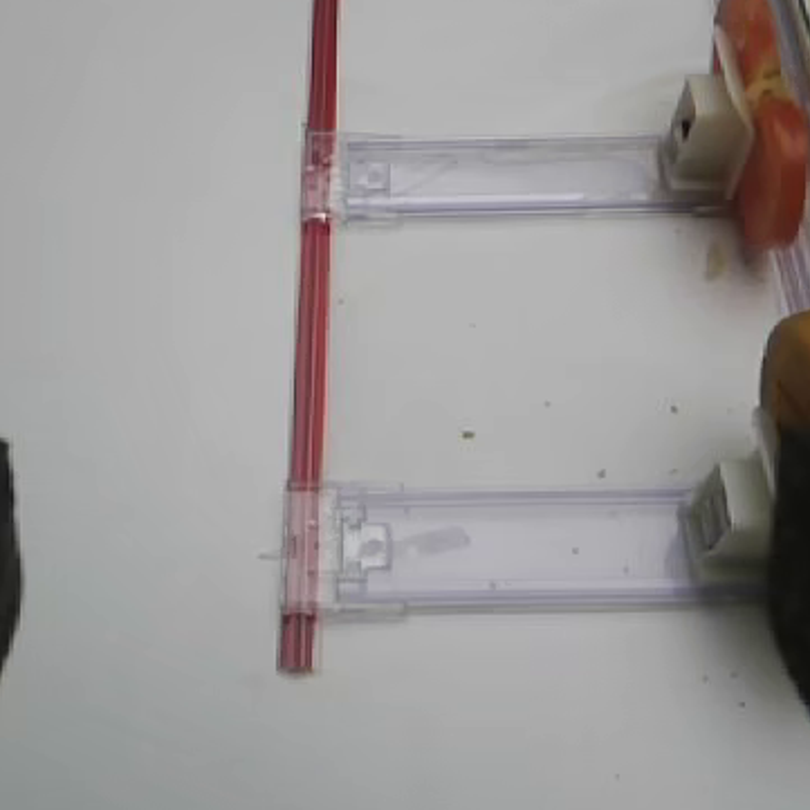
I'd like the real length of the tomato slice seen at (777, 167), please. about 1.9 inches
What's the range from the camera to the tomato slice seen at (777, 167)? about 13.2 inches
